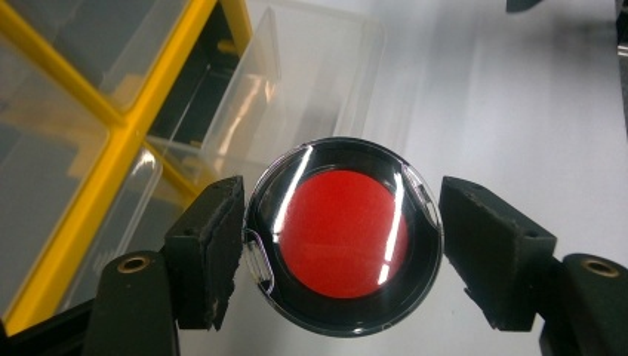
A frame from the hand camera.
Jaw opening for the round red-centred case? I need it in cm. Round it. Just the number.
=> 5
